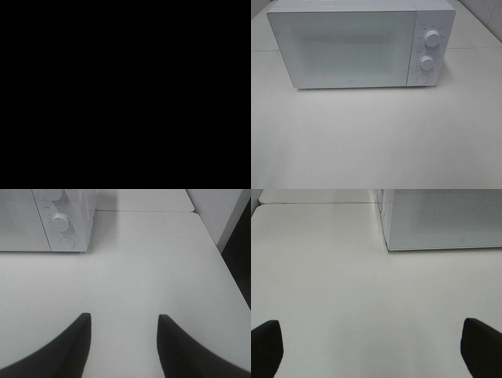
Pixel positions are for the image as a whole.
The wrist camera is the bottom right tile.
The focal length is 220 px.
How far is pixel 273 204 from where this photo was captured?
580 mm

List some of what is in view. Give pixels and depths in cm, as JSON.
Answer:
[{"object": "microwave", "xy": [445, 219], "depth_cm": 37.9}]

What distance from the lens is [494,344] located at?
0.095m

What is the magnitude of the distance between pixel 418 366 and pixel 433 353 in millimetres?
27

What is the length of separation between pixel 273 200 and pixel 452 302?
0.532 m

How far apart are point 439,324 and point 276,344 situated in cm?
25.5

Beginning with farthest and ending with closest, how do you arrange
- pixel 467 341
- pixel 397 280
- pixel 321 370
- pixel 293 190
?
1. pixel 293 190
2. pixel 397 280
3. pixel 321 370
4. pixel 467 341

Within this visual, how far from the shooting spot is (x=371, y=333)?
0.317 m

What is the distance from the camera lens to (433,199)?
13.86 inches

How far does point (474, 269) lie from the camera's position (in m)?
0.390

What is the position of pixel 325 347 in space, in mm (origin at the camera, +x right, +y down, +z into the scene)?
(-71, 88, 307)

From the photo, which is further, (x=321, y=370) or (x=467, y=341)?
(x=321, y=370)

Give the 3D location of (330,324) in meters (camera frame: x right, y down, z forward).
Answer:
(-0.068, 0.060, 0.330)

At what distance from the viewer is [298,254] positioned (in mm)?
435

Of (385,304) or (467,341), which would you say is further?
(385,304)

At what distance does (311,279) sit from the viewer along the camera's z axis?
39.0 cm

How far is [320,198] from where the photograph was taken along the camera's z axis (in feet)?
1.926

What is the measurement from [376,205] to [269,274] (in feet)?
0.973
